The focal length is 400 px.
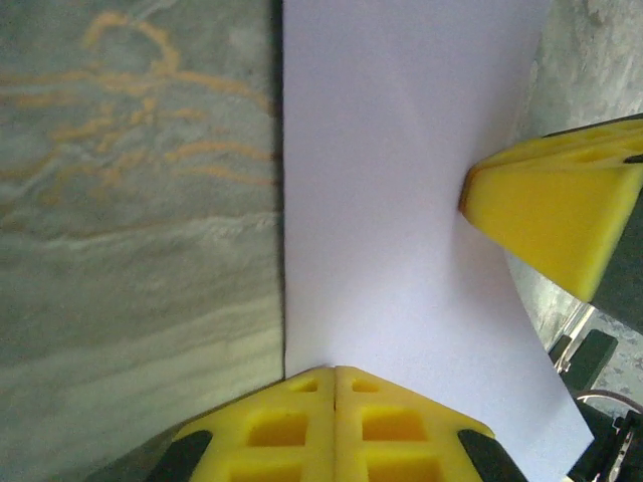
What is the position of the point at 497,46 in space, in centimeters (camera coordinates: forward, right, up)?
(10.0, 4.4, 5.0)

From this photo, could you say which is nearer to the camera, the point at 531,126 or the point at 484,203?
the point at 484,203

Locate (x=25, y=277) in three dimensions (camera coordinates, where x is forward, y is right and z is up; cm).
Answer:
(4.3, -3.3, -0.4)

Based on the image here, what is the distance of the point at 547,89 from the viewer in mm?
136

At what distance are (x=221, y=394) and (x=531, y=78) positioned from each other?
12.7 centimetres

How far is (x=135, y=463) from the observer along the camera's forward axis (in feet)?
0.206

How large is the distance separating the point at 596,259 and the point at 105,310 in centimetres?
10.1

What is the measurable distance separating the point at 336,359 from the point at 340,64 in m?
0.065

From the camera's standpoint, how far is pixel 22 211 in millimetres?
40

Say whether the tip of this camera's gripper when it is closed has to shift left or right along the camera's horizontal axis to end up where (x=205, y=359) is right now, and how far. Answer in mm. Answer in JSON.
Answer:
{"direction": "left", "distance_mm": 22}

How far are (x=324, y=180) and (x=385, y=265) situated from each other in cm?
3.4

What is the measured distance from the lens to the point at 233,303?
0.066 meters

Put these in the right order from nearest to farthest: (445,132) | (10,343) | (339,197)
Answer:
(10,343), (339,197), (445,132)

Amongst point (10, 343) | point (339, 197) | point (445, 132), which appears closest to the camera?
point (10, 343)

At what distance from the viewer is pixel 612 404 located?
394 millimetres

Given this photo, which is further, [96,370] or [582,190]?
[582,190]

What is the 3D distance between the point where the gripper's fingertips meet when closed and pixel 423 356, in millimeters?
48

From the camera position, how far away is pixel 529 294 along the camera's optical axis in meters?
0.232

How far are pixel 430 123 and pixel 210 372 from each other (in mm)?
70

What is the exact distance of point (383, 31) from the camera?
0.225 ft

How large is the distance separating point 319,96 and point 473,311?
0.374 ft

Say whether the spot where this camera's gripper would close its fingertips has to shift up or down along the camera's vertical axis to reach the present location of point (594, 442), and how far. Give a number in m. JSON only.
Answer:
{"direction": "down", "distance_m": 0.135}

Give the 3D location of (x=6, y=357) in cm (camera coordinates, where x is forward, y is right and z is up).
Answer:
(4.4, -3.6, -1.3)

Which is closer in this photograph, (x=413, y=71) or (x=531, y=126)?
(x=413, y=71)

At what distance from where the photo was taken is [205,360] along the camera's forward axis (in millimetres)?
66

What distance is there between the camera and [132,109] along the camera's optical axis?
0.146 ft

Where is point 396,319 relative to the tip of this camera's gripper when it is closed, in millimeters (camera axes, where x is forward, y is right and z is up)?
(16, 18, 13)
